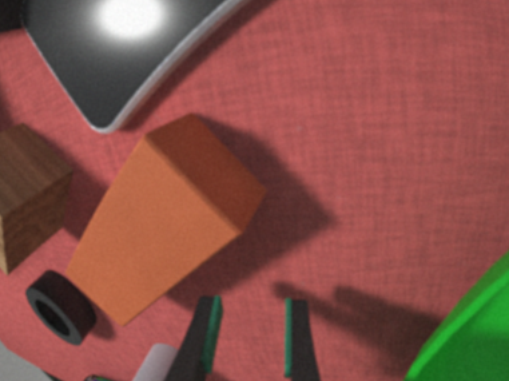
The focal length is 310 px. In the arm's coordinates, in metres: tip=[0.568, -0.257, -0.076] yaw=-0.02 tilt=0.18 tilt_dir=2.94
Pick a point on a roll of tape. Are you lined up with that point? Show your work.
Roll of tape: at (64, 304)
Going straight down, the gripper lands at: (266, 269)
Error right in the image ≈ -0.120 m
Error up in the image ≈ -0.041 m
Image right, in the arm's axes = (cos(yaw), sin(yaw)) = (cos(-0.02), sin(-0.02)) = (1.000, -0.020)
Image up, in the arm's axes = (-sin(yaw), cos(yaw)) = (0.020, 1.000)
Move = error right × image right + error up × image up = -0.120 × (1.000, -0.020) + (-0.041) × (0.020, 1.000) = (-0.121, -0.039) m
New position = tip + move = (0.568, -0.257) + (-0.121, -0.039) = (0.447, -0.296) m
Length of the move = √((-0.121)² + (-0.039)²) = 0.127 m
Lined up (within 0.02 m)? 0.127 ≥ 0.02, so no
